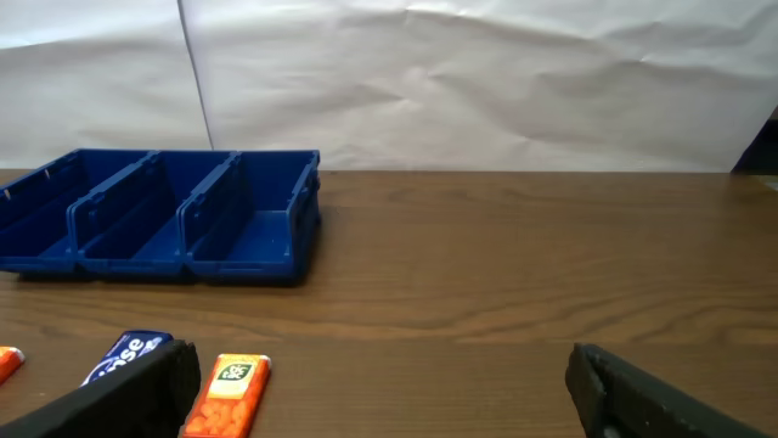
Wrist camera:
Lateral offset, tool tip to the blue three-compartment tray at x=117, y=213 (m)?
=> left: 0.274
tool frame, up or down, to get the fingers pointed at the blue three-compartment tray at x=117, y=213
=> down
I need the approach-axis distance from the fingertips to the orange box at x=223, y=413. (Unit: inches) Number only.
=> 3.5
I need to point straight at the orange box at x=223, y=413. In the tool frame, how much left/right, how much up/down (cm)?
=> left: 10.7 / down: 15.3
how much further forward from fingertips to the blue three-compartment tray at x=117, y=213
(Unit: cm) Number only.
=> 27.2
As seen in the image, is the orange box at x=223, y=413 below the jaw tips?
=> yes
